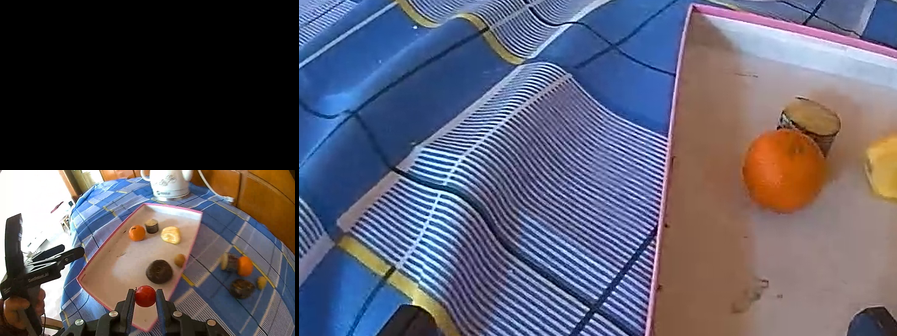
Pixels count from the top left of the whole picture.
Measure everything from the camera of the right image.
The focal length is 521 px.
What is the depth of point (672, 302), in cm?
21.2
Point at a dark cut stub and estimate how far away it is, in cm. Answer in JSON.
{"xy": [811, 123], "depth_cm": 26.4}
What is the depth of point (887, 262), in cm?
23.8
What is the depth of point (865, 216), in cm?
25.8
